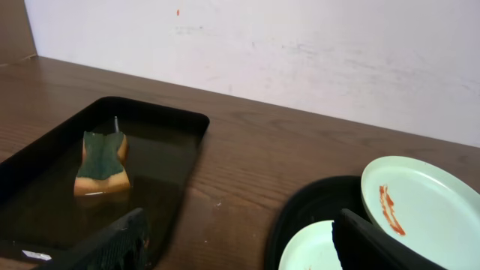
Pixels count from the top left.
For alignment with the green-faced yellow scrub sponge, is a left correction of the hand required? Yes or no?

yes

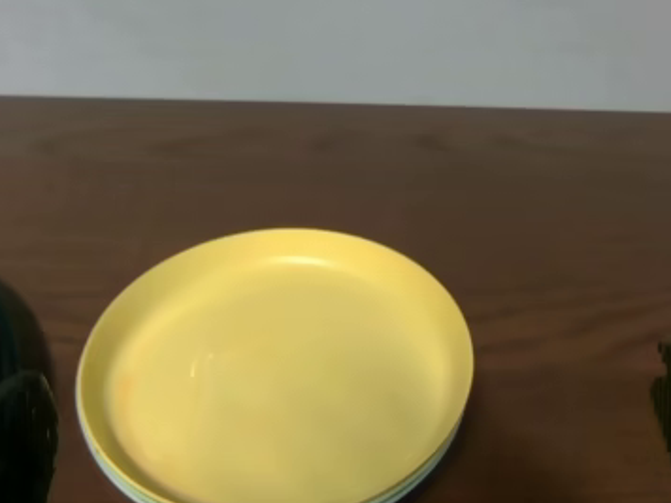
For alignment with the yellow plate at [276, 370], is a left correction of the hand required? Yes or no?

yes

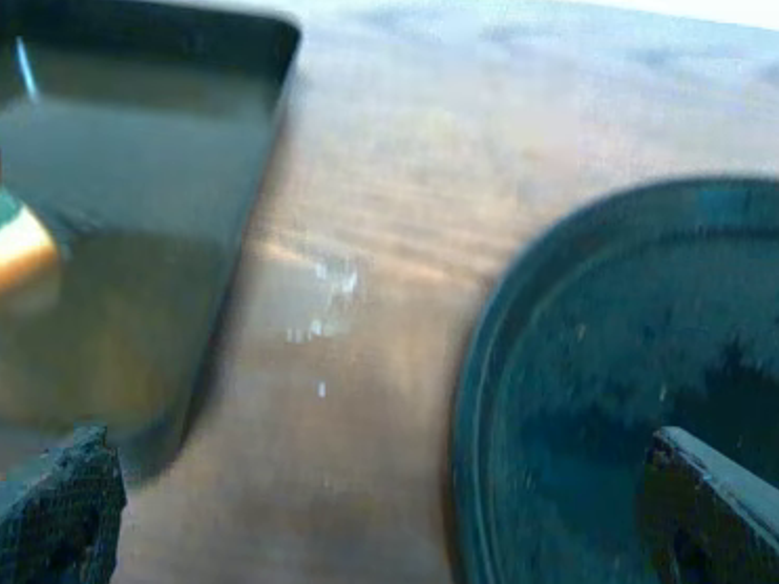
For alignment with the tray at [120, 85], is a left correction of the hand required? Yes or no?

yes

